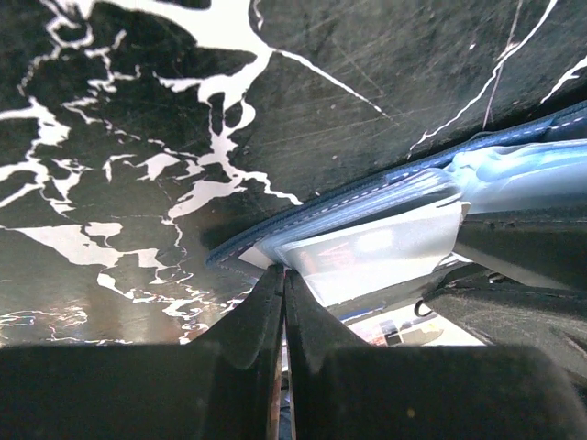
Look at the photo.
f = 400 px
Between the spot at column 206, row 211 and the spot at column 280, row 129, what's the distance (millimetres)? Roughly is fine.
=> 31 millimetres.
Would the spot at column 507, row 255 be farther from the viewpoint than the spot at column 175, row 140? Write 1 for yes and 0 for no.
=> 1
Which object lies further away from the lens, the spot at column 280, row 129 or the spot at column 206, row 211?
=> The spot at column 206, row 211.
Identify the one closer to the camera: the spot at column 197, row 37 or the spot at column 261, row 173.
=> The spot at column 197, row 37.
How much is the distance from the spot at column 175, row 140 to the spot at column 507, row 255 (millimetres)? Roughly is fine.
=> 122 millimetres.
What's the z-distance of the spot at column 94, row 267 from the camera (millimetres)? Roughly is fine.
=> 105 millimetres.
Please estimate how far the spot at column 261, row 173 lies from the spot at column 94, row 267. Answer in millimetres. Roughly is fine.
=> 54 millimetres.
